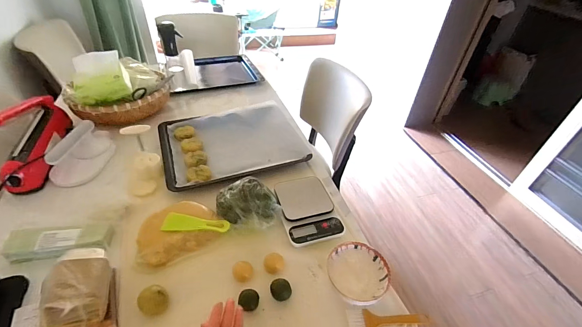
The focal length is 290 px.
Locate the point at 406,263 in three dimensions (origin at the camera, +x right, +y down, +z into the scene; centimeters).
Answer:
(56.4, 48.7, 140.2)

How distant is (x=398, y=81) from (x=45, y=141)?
2245 mm

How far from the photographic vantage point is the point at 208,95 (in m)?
1.125

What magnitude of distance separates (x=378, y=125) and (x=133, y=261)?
80.44 inches

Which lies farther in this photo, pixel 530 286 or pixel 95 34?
pixel 95 34

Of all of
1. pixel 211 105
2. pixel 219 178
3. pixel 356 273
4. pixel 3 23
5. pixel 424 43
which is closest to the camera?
pixel 356 273

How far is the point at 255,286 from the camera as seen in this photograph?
55.6 centimetres

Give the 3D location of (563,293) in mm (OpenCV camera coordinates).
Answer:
(1276, 610, 1339)

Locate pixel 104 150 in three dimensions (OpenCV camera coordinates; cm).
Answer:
(-51.3, -3.5, 78.7)

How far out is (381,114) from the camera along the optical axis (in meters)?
2.433

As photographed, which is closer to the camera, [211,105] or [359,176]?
[211,105]

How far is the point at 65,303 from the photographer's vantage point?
404 mm

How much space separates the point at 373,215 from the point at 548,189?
1.102 metres

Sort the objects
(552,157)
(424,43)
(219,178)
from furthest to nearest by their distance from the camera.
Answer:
(424,43) > (552,157) > (219,178)

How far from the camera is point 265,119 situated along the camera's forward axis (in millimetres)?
939

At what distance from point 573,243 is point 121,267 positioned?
2.098m

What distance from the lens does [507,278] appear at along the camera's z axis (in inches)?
54.88

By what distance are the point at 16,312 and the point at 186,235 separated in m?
0.289

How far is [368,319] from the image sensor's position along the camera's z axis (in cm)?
51.4

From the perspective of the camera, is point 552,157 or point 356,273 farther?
point 552,157

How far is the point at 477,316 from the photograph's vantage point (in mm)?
1252

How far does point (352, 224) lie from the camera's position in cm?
67.2

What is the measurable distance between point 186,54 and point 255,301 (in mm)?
1105
